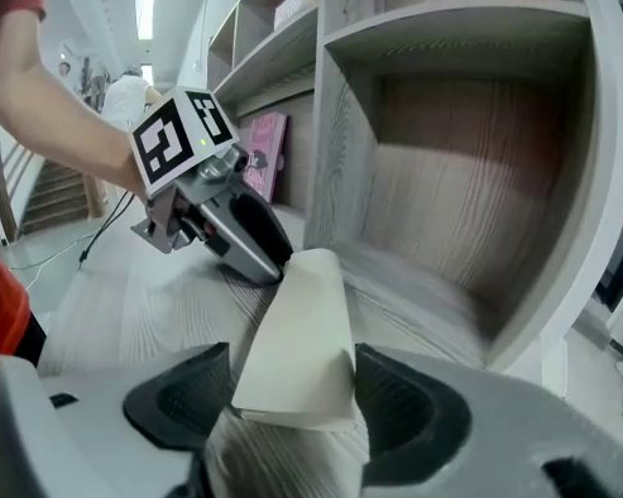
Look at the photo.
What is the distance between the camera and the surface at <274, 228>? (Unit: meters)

about 0.225 m

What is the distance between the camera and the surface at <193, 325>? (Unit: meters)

about 0.136 m

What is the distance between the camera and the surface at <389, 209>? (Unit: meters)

about 0.307 m

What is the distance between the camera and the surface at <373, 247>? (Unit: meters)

about 0.327 m

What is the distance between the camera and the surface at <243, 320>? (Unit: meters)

about 0.151 m

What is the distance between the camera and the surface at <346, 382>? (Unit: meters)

about 0.086 m

